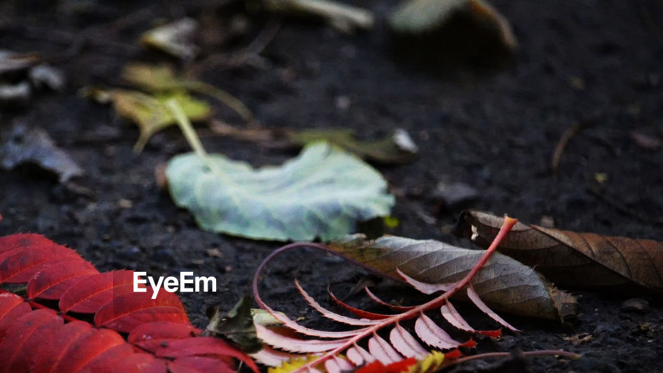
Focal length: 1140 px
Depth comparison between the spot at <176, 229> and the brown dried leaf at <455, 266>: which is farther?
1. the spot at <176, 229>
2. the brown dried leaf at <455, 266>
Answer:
1.
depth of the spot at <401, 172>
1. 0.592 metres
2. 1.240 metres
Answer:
1.
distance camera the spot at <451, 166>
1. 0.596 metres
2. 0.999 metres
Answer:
1.
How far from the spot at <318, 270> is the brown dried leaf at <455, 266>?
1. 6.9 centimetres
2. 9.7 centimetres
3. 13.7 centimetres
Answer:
1.
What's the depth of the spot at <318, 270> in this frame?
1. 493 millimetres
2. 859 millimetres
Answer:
1.
